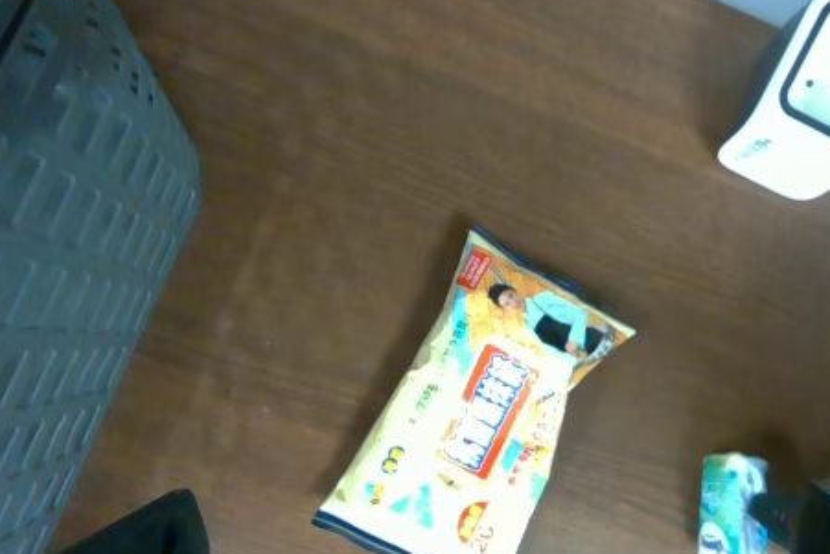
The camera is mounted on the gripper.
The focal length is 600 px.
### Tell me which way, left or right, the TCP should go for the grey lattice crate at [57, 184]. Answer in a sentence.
The grey lattice crate at [57, 184] lies to the gripper's left.

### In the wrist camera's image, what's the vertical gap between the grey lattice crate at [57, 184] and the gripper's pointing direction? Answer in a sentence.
The vertical component of the grey lattice crate at [57, 184]'s offset from the gripper axis, in the wrist image, is 1.4 cm up.

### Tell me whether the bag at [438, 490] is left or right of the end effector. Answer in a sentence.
Measured against the claw, the bag at [438, 490] lies left.

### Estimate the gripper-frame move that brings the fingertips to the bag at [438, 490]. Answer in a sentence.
In the end effector's own frame, reaching the bag at [438, 490] takes a move of 4.3 cm left, 20.9 cm down and 23.1 cm forward.

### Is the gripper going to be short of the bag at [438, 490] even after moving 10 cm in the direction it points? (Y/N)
Y

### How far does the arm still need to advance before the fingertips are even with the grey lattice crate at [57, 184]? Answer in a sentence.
The gripper's remaining advance to be level with the grey lattice crate at [57, 184] is 15.7 cm.

